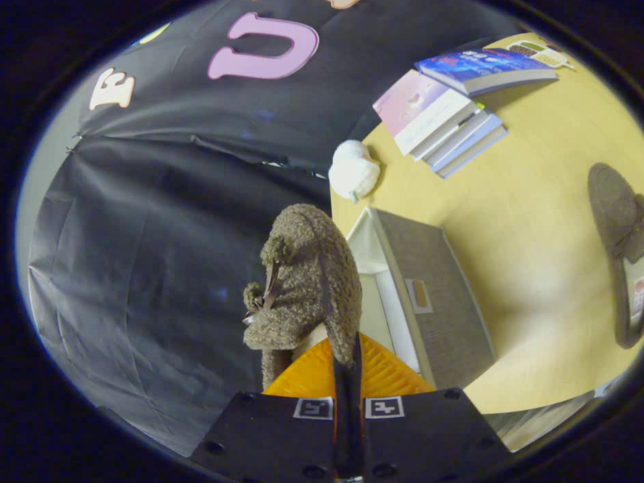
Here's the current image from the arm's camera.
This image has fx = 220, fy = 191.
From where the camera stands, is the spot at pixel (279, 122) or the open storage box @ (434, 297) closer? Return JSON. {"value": "open storage box @ (434, 297)"}
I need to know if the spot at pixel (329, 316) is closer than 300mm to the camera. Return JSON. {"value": true}
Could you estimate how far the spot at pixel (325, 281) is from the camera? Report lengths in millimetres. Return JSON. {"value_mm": 128}
